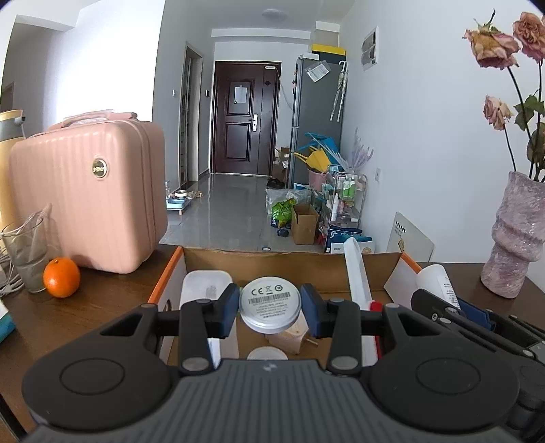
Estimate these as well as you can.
As the crow flies, the round silver tin at (x=269, y=303) to the long white tube at (x=356, y=272) is 18.9 centimetres.
As the crow flies, the open cardboard box at (x=265, y=259) to the pink hard case at (x=88, y=194) is 27.1 centimetres.
As the crow flies, the white rectangular container at (x=204, y=288) to the dark wooden table at (x=102, y=299) is 22.6 centimetres.
As the crow flies, the surface at (x=191, y=228) to the small white cap at (x=267, y=354) is 233.8 centimetres.
